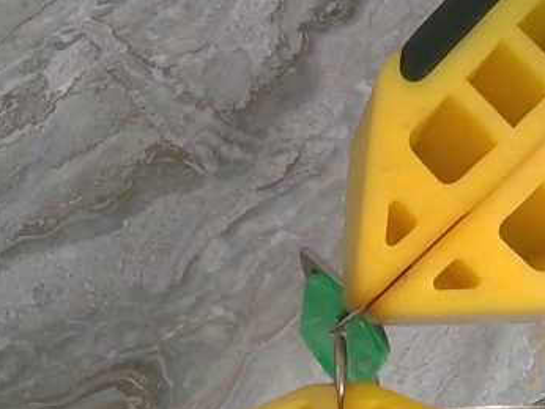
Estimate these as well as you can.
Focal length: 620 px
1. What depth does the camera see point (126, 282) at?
0.392 metres
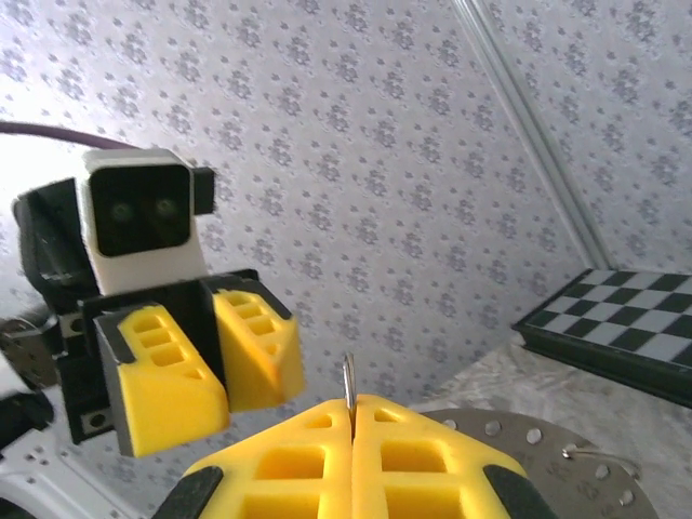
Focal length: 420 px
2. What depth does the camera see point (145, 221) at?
0.189 metres
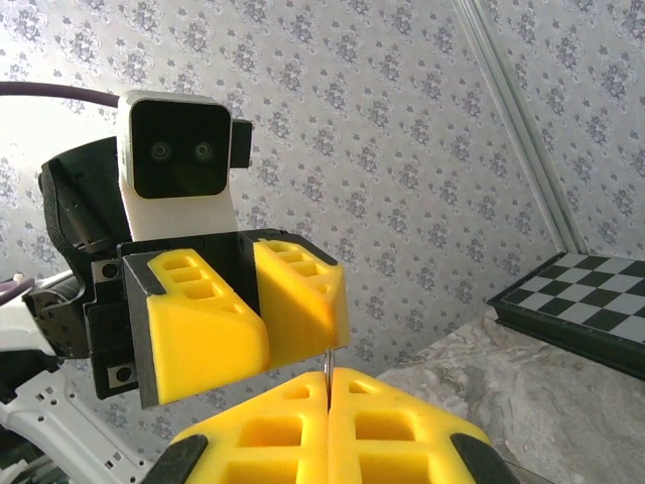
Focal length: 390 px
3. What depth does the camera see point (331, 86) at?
0.716 metres
